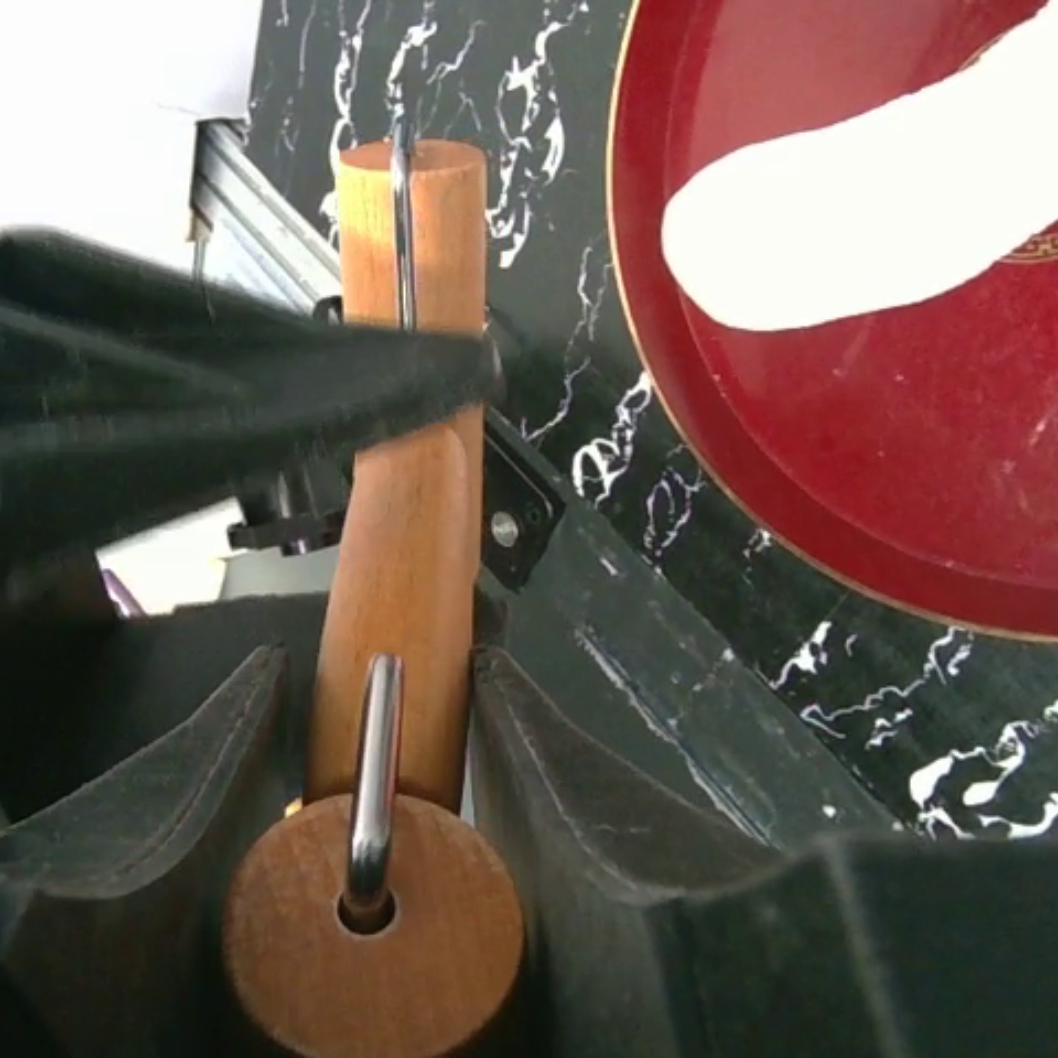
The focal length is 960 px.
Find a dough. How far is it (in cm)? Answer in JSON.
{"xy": [856, 214], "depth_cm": 33.1}
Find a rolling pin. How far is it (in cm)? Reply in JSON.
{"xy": [375, 904], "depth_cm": 8.6}
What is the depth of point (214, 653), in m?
0.17
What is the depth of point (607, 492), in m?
0.47
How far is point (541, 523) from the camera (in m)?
0.51
